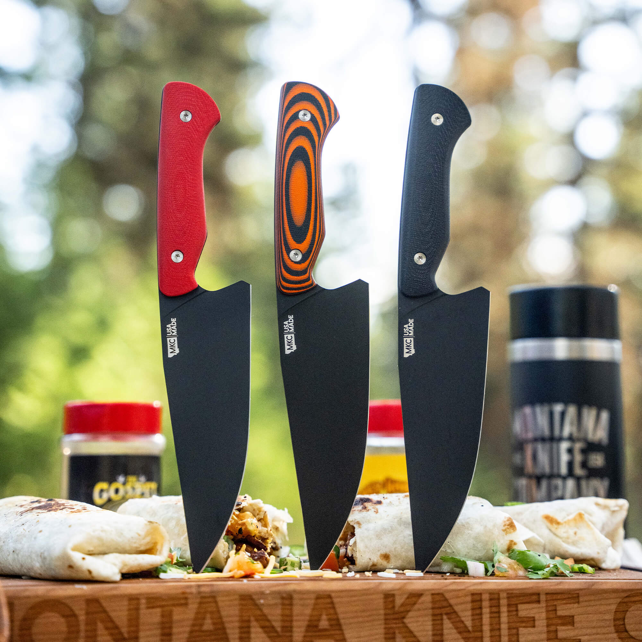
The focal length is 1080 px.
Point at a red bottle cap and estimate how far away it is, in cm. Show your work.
Position in the image: (113, 416)
Opposite edges: (64, 416), (160, 415)
Size in pixels = √((160 − 64)² + (416 − 415)²) = 96 px
Real size ≈ 6.5 cm
Depth = focal length × real size ÷ size in pixels = 1080 × 6.5 ÷ 96 = 73.1 cm
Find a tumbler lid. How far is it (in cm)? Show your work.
Position in the image: (563, 312)
Opposite edges: (511, 310), (616, 312)
Size in pixels = √((616 − 511)² + (312 − 310)²) = 105 px
Real size ≈ 7.5 cm
Depth = focal length × real size ÷ size in pixels = 1080 × 7.5 ÷ 105 = 77.1 cm
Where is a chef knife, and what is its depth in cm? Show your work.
Position in the image: (200, 328)
Opposite edges: (177, 82), (204, 563)
Size in pixels = √((204 − 177)² + (563 − 82)²) = 482 px
Real size ≈ 27.0 cm
Depth = focal length × real size ÷ size in pixels = 1080 × 27.0 ÷ 482 = 60.5 cm
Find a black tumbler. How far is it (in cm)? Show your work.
Position in the image: (566, 393)
Opposite edges: (562, 287), (568, 497)
Size in pixels = √((568 − 562)² + (497 − 287)²) = 210 px
Real size ≈ 14.8 cm
Depth = focal length × real size ÷ size in pixels = 1080 × 14.8 ÷ 210 = 76.1 cm
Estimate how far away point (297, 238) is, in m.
0.62
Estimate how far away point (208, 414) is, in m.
0.60
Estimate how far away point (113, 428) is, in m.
0.73
